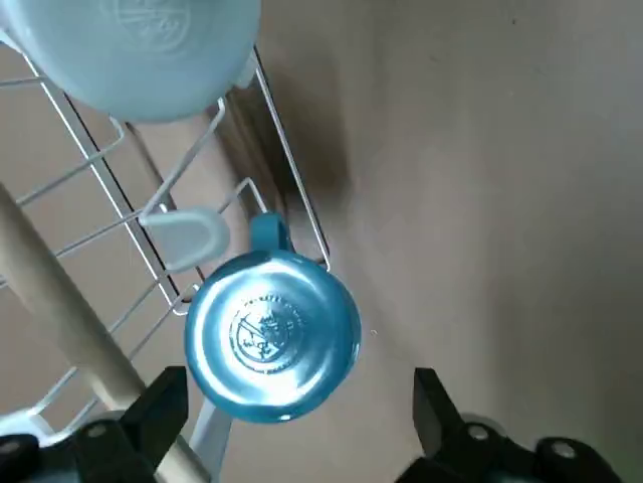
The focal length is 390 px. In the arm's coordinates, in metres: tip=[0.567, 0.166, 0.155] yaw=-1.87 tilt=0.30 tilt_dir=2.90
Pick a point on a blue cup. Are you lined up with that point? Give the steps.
Blue cup: pixel (273, 327)
Going straight down, the gripper lands at: (302, 373)
Offset right in the image ≈ -0.010 m
Offset up in the image ≈ 0.022 m
Image right, in the arm's axes = (cos(yaw), sin(yaw)) = (cos(-1.87), sin(-1.87)) = (-0.295, -0.956)
Image up, in the arm's axes = (-sin(yaw), cos(yaw)) = (0.956, -0.295)
Move = offset right · image right + offset up · image up = -0.010 · (-0.295, -0.956) + 0.022 · (0.956, -0.295) = (0.024, 0.003) m
New position = tip + move = (0.567, 0.166) + (0.024, 0.003) = (0.591, 0.169) m
Length of the move = √(0.024² + 0.003²) = 0.024 m
Lined up (within 0.02 m)? 0.024 ≥ 0.02, so no
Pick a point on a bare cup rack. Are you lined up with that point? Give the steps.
Bare cup rack: pixel (32, 271)
Going straight down, the gripper lands at: (302, 373)
Offset right in the image ≈ -0.075 m
Offset up in the image ≈ 0.059 m
Image right, in the arm's axes = (cos(yaw), sin(yaw)) = (cos(-1.87), sin(-1.87)) = (-0.295, -0.956)
Image up, in the arm's axes = (-sin(yaw), cos(yaw)) = (0.956, -0.295)
Move = offset right · image right + offset up · image up = -0.075 · (-0.295, -0.956) + 0.059 · (0.956, -0.295) = (0.079, 0.054) m
New position = tip + move = (0.567, 0.166) + (0.079, 0.054) = (0.646, 0.220) m
Length of the move = √(0.079² + 0.054²) = 0.096 m
Lined up (within 0.02 m)? 0.096 ≥ 0.02, so no
